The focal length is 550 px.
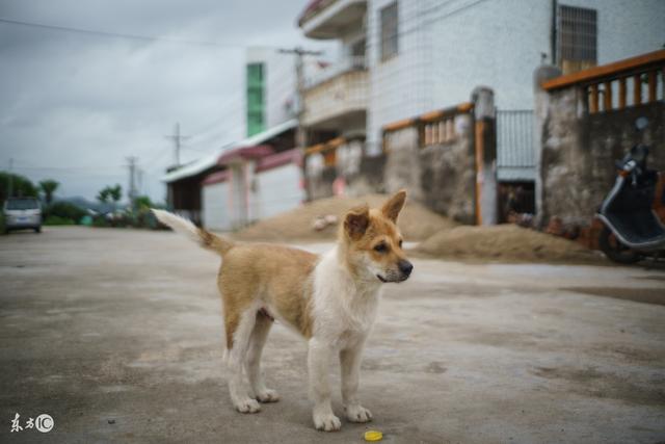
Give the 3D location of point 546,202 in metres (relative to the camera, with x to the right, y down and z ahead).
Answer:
(4.24, -0.39, 10.88)

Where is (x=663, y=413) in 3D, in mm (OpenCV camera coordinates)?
(1663, 961, 2754)

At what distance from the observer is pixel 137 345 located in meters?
4.07

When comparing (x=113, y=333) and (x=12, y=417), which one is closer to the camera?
(x=12, y=417)

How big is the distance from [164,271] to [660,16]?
7.69 meters

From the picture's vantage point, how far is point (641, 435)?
8.13 ft

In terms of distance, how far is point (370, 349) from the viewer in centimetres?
406

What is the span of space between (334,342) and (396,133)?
13.3 meters

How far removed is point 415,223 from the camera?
44.5ft

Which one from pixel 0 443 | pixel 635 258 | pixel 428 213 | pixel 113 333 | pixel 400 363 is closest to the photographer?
pixel 0 443

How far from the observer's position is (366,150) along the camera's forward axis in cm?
1722

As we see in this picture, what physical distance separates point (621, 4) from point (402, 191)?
5.58 meters

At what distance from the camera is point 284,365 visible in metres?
3.73

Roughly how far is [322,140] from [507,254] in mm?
15348

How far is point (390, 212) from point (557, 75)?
906cm

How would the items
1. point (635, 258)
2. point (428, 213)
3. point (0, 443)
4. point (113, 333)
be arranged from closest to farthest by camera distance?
1. point (0, 443)
2. point (113, 333)
3. point (635, 258)
4. point (428, 213)

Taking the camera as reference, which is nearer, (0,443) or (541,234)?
(0,443)

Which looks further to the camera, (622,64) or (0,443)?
(622,64)

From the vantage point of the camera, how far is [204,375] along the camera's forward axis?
3438mm

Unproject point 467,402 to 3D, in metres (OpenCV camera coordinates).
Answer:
(0.73, 0.98, 2.96)

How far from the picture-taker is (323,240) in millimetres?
14516

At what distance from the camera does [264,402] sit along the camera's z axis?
3092mm

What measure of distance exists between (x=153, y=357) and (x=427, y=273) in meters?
5.27
